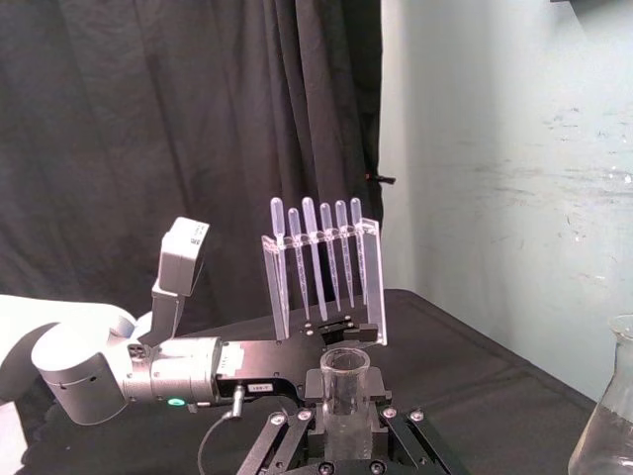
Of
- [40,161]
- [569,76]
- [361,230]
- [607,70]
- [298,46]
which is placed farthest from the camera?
[40,161]

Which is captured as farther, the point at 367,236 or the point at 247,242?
the point at 247,242

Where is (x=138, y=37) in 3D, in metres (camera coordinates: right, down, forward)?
(-0.507, -0.578, 1.078)

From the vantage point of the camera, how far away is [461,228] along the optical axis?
1.061m

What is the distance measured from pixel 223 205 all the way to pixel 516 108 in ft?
2.745

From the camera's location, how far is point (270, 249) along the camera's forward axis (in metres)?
0.523

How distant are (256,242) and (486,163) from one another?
709 mm

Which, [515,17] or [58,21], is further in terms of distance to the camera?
[58,21]

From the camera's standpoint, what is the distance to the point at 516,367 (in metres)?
0.505

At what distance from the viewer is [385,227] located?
1.531 metres

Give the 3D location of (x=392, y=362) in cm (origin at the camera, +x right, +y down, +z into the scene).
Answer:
(10.3, 17.1, 55.8)

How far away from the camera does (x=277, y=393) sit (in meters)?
0.345

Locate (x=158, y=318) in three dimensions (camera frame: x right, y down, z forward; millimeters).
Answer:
(-125, 57, 300)

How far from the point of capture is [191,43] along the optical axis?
109.2 centimetres

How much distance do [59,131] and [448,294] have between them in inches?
49.24

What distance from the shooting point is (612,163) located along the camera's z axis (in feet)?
2.078

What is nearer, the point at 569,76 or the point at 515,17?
the point at 569,76

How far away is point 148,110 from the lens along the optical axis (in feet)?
3.705

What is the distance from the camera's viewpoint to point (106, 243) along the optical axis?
1221 mm

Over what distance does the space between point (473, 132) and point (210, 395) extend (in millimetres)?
865

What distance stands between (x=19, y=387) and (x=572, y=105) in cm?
88.0

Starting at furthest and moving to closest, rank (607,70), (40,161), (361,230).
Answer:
(40,161) > (607,70) > (361,230)

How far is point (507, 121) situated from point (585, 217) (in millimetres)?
265
